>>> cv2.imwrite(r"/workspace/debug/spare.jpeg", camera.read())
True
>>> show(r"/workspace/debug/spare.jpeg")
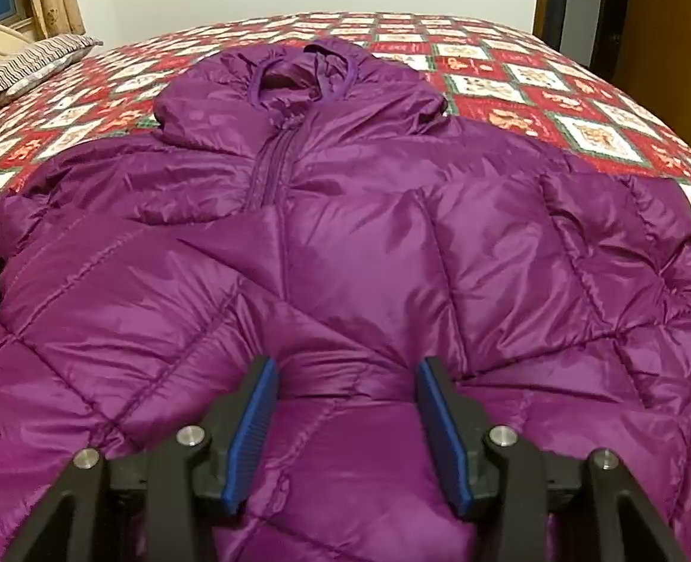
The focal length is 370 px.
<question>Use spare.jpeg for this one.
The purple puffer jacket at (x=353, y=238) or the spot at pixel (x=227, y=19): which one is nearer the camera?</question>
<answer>the purple puffer jacket at (x=353, y=238)</answer>
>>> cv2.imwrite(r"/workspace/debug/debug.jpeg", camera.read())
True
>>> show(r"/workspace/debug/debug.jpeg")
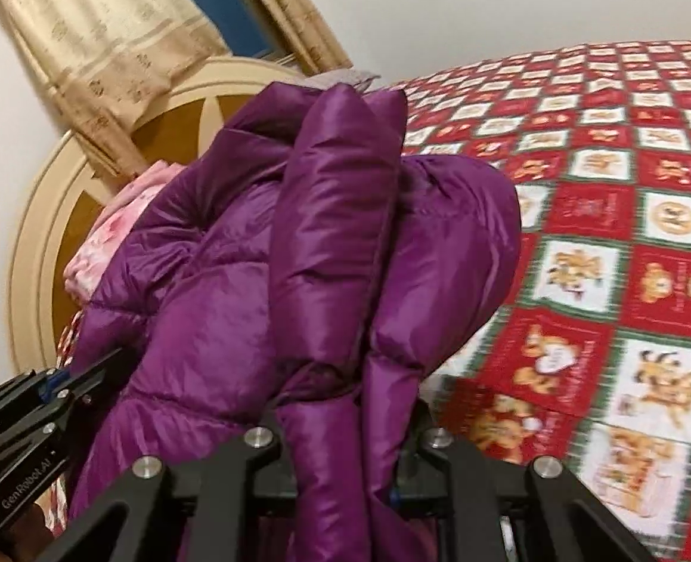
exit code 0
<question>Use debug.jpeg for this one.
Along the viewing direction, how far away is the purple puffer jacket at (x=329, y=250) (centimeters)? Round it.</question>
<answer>approx. 10 centimetres</answer>
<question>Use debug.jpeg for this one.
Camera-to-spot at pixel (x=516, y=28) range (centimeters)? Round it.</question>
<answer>approx. 146 centimetres</answer>
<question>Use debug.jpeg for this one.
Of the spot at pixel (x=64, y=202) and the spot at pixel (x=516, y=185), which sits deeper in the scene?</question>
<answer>the spot at pixel (x=64, y=202)</answer>
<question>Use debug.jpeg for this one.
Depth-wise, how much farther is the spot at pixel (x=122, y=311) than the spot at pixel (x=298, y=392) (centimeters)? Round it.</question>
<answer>approx. 9 centimetres</answer>
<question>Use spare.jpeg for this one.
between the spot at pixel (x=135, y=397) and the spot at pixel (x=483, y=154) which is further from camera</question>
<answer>the spot at pixel (x=483, y=154)</answer>
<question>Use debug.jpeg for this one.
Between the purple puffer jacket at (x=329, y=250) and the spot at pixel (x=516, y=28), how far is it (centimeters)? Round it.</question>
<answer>approx. 212 centimetres</answer>
